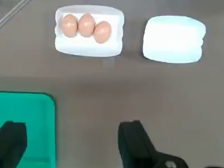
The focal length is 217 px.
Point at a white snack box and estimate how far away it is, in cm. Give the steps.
Location: (173, 39)
Opposite edges: (143, 37), (202, 41)
Apparent size = sqrt((202 - 143)**2 + (41 - 37)**2) = 59 px
Actual size ~ 14.5 cm
Distance = focal length * actual size / apparent size = 217 * 14.5 / 59 = 53.3 cm
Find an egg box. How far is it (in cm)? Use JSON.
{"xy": [89, 31], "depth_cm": 54.1}
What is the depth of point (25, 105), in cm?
61.5
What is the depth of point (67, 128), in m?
0.63
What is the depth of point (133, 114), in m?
0.61
